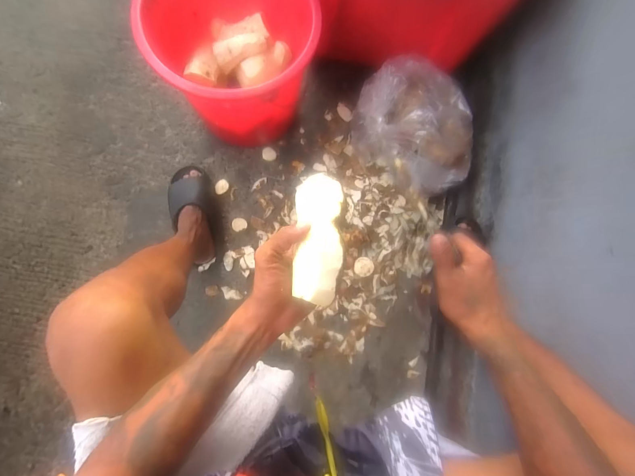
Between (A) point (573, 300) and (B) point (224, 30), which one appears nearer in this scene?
(A) point (573, 300)

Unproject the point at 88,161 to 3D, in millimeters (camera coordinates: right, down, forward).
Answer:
(-554, -184, 741)

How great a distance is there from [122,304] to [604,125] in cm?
70.8

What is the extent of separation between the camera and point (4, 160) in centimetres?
72.8

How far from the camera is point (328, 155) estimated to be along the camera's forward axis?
79.6 cm

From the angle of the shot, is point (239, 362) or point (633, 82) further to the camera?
point (633, 82)

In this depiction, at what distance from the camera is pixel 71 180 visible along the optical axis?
2.406 feet

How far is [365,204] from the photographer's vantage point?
0.76 meters

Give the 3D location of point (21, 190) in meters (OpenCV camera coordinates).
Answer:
(-0.697, -0.112, 0.720)

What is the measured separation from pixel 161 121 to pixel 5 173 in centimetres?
37.5

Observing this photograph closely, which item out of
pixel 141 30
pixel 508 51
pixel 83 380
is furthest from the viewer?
pixel 508 51

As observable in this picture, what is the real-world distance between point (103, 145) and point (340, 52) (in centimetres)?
62.4

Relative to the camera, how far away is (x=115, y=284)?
0.32 m

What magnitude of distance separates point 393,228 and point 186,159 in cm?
54.3

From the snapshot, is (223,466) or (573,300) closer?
(223,466)

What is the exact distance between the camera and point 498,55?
77.4 centimetres

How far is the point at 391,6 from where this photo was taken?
2.014 feet

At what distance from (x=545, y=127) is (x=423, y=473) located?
64.0 centimetres

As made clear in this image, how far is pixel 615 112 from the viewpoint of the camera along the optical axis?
0.46 metres

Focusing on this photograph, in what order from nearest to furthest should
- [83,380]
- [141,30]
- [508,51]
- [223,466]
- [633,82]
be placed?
[83,380] → [223,466] → [633,82] → [141,30] → [508,51]

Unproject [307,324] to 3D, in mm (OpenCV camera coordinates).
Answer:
(-24, 206, 733)

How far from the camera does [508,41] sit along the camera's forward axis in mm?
739

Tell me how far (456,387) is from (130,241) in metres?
0.83
